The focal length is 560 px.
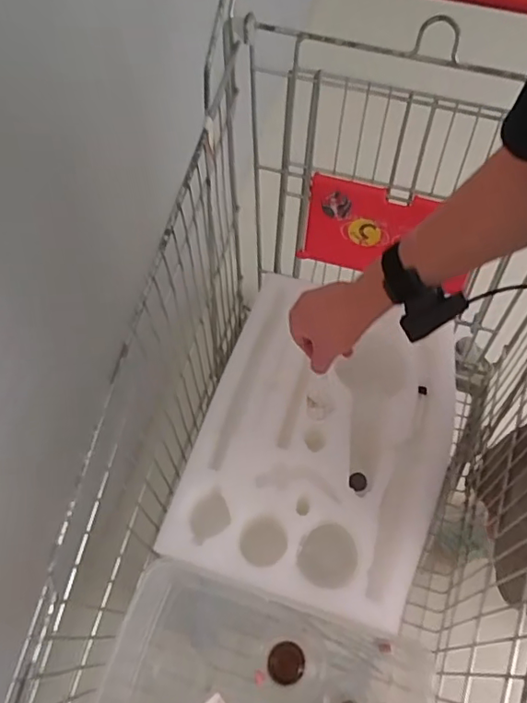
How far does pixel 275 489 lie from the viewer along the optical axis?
0.75 meters

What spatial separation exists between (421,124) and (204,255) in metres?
0.34

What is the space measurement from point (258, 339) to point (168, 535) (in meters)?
0.29

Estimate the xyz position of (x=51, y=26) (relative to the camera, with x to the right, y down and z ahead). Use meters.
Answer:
(-0.220, -0.339, 0.569)

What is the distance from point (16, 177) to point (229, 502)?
514 millimetres

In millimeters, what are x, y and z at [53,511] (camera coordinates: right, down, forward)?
(-347, 262, 1006)

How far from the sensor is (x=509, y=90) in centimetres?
61.8

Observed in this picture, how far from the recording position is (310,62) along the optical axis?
668 mm

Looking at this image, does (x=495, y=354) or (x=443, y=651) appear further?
(x=495, y=354)

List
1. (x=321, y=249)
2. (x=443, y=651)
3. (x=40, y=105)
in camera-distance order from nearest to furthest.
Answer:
(x=40, y=105) → (x=443, y=651) → (x=321, y=249)

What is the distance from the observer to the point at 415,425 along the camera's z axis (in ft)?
2.65

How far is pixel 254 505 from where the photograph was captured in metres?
0.75

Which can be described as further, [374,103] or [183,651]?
[183,651]

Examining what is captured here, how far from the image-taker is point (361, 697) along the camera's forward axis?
780 mm

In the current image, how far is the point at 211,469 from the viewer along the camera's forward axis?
773mm

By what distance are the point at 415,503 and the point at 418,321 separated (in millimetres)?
285

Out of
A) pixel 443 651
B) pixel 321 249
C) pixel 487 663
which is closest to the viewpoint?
pixel 487 663

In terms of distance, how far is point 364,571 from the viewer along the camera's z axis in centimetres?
70.4

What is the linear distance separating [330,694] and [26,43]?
0.86m

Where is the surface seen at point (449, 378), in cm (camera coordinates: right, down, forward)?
(27.6, 3.7, 82.6)

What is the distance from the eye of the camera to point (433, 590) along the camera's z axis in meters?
0.83

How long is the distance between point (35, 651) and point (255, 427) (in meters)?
0.36

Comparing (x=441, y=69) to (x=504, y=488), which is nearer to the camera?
(x=441, y=69)
